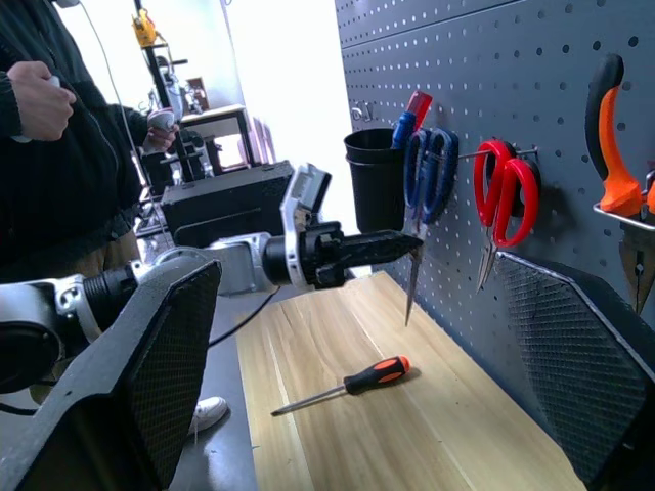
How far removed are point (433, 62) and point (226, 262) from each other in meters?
0.297

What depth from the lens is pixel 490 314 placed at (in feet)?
1.563

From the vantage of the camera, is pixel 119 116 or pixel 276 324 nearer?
pixel 276 324

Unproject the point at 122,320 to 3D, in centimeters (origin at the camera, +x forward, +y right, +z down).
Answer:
(7.0, -3.4, 1.3)

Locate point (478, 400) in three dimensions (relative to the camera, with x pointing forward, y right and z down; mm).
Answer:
(442, 174, 173)

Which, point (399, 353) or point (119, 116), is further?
point (119, 116)

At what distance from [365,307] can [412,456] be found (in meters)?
0.288

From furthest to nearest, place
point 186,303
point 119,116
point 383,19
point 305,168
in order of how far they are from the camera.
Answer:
1. point 119,116
2. point 383,19
3. point 305,168
4. point 186,303

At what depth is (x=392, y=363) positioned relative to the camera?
50.0 cm

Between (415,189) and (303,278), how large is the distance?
0.614 feet

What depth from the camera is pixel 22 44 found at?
811mm

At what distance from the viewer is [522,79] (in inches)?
12.26

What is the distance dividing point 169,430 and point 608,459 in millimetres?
74

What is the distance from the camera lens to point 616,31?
0.763ft

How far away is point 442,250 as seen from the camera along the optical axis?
54.3cm

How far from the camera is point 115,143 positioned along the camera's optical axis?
3.080 feet

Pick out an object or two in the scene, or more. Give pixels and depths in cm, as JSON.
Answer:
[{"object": "person", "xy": [51, 134], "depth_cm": 69.0}]

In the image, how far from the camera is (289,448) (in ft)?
1.442
